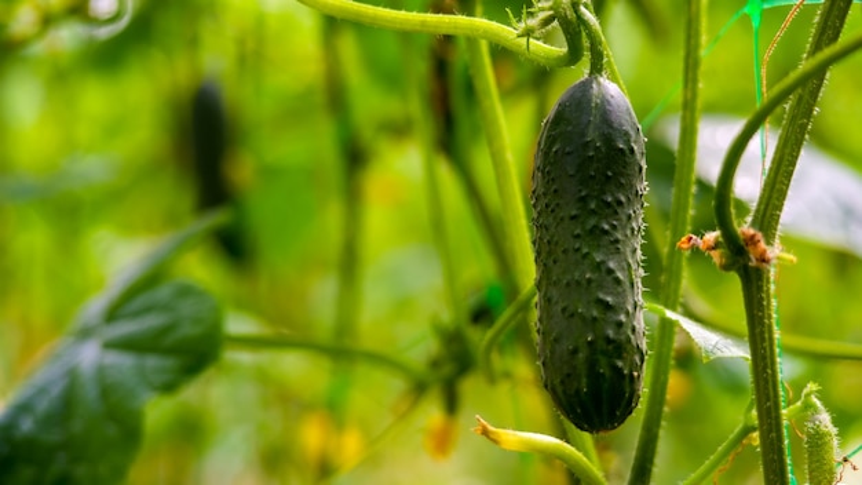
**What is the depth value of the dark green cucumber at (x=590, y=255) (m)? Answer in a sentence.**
The dark green cucumber at (x=590, y=255) is at a depth of 0.504m.

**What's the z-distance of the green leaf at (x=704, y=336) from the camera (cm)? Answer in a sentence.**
The green leaf at (x=704, y=336) sits 55.5cm from the camera.

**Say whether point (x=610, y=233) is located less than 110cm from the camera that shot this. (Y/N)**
Y.

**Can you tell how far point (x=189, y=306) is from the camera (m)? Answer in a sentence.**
Measured from the camera, point (x=189, y=306) is 0.796m away.

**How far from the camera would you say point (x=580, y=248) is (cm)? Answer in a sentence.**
Along the camera's viewing axis, point (x=580, y=248) is 50.5cm out.

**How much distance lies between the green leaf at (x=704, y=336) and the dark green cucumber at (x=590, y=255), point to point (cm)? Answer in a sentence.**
The segment joining the green leaf at (x=704, y=336) and the dark green cucumber at (x=590, y=255) has a length of 7.2cm.

